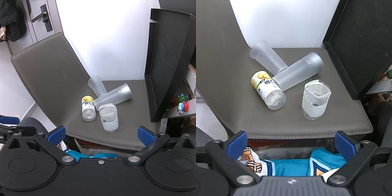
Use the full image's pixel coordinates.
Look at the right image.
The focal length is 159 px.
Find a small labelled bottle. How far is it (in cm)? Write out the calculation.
Position in the image: (267, 89)
Endpoints: (260, 96), (276, 84)
Size in pixels = sqrt((276 - 260)^2 + (96 - 84)^2) = 20 px
True size ≈ 6.1 cm
Distance from the camera = focal length * true size / size in pixels = 159 * 6.1 / 20 = 48.5 cm
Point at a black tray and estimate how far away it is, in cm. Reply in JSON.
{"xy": [374, 38], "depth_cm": 45.4}
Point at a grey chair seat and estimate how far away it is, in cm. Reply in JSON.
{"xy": [336, 123], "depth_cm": 45.9}
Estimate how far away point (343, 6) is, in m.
0.572
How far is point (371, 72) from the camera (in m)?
0.482
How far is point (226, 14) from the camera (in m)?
0.440
